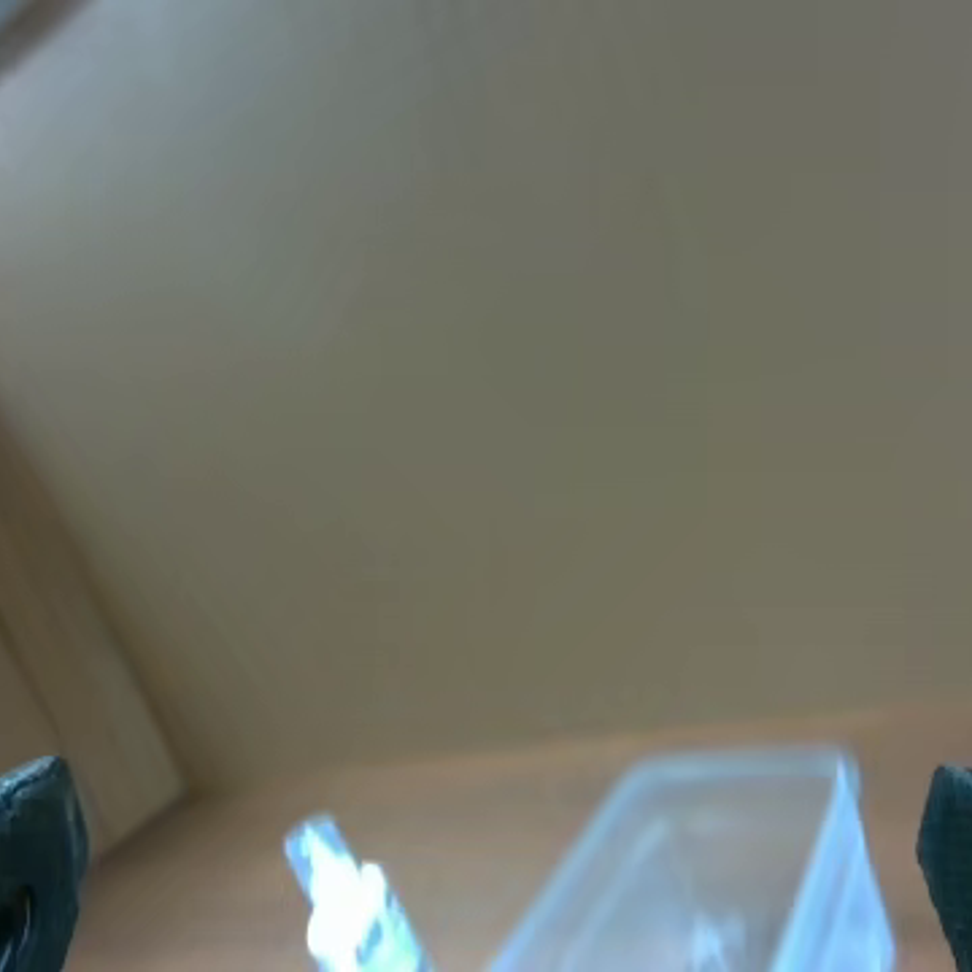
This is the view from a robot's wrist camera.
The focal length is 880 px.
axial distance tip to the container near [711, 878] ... 27.8 cm
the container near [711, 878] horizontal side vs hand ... Right
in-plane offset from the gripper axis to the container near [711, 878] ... 10.0 cm right; 32.9 cm down
